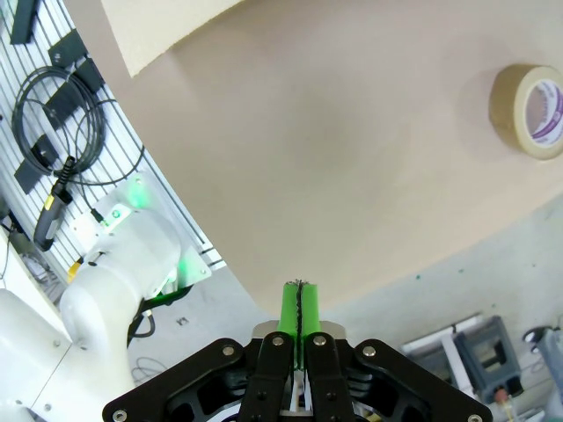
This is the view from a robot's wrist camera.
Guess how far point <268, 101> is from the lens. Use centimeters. 32.8
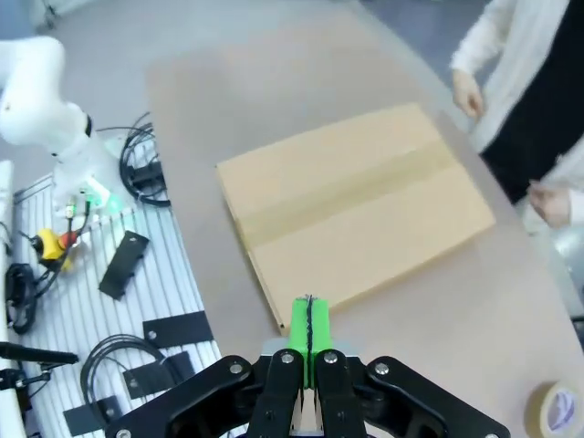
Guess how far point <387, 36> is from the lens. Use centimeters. 209.3
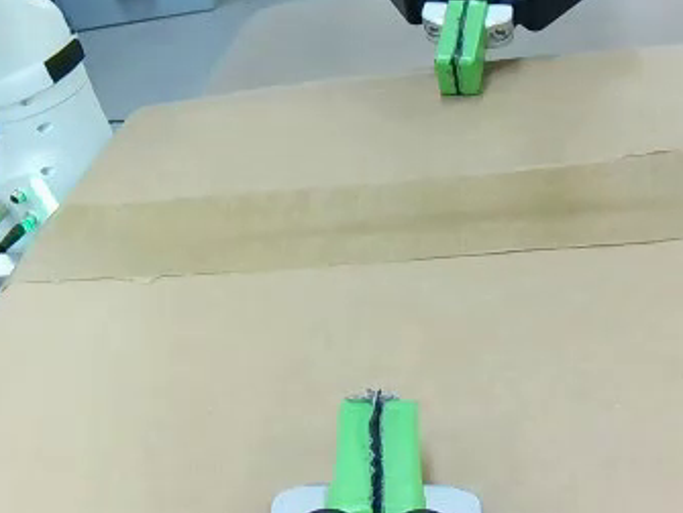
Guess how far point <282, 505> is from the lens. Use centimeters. 11.7
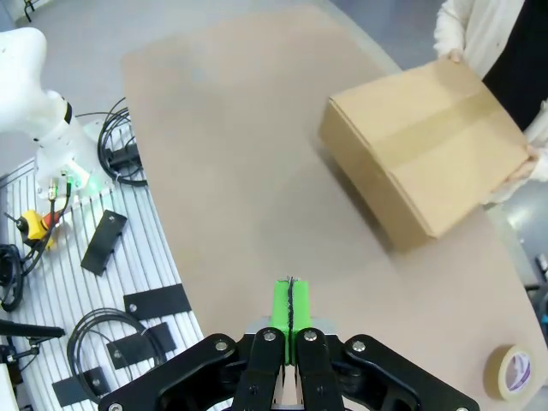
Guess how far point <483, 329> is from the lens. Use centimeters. 46.0
